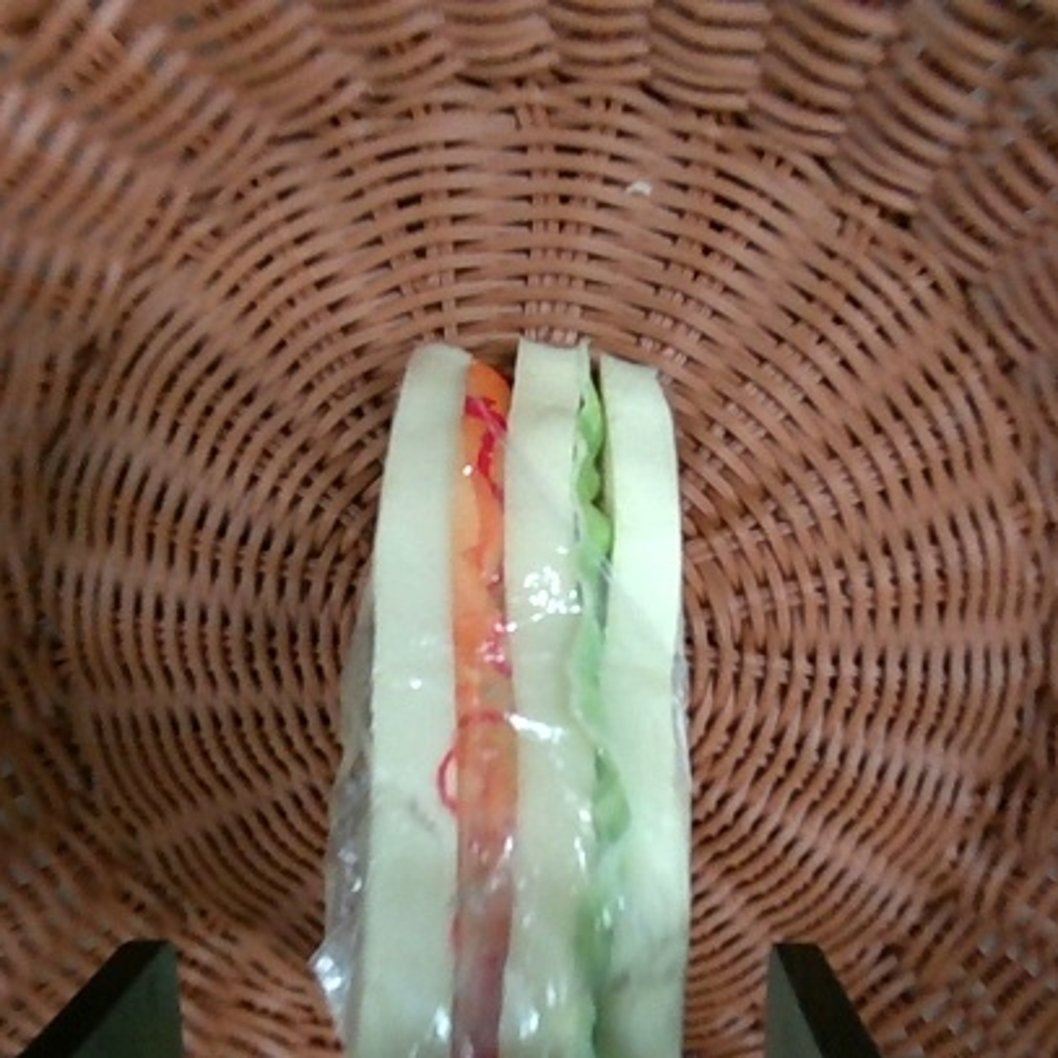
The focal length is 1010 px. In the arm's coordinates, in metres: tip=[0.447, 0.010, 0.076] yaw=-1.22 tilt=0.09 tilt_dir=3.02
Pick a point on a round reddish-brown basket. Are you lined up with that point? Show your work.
Round reddish-brown basket: at (983, 279)
Going straight down, the gripper lands at: (480, 960)
Error right in the image ≈ 0.092 m
Error up in the image ≈ 0.109 m
Image right, in the arm's axes = (cos(yaw), sin(yaw)) = (cos(-1.22), sin(-1.22)) = (0.344, -0.939)
Image up, in the arm's axes = (-sin(yaw), cos(yaw)) = (0.939, 0.344)
Move = error right × image right + error up × image up = 0.092 × (0.344, -0.939) + 0.109 × (0.939, 0.344) = (0.134, -0.049) m
Goal = tip + move = (0.447, 0.010) + (0.134, -0.049) = (0.581, -0.039) m
Distance to move = √(0.134² + (-0.049)²) = 0.143 m
Lined up (within 0.02 m)? 0.143 ≥ 0.02, so no
